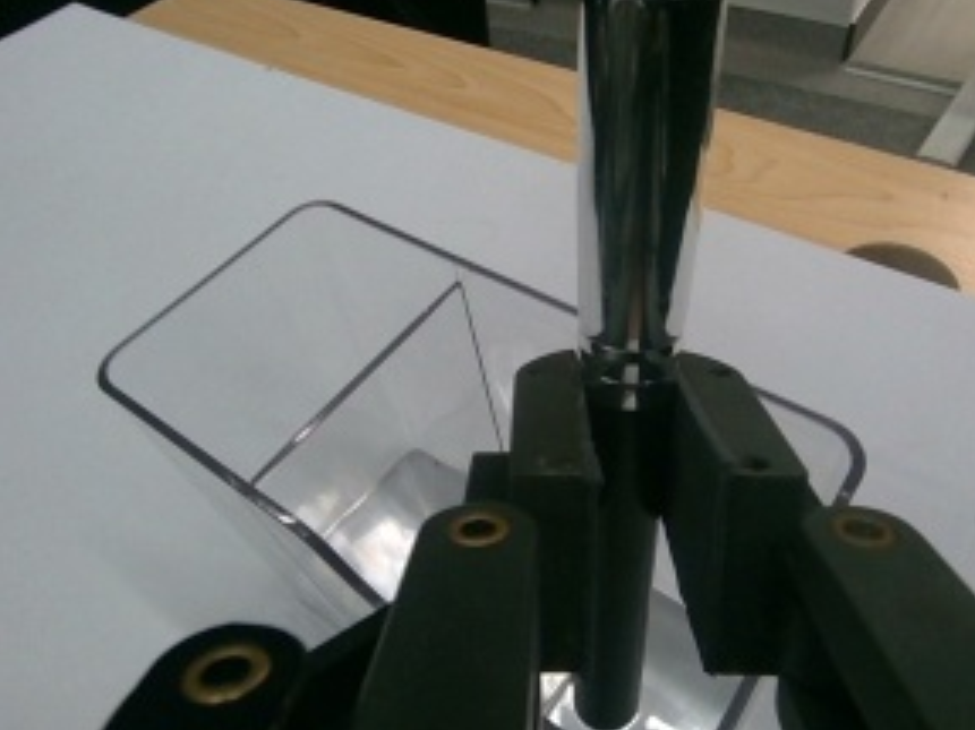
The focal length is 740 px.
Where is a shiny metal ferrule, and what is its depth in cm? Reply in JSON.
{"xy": [650, 32], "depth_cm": 7.0}
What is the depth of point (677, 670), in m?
0.164
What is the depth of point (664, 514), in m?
0.100
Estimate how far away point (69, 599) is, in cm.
22.3
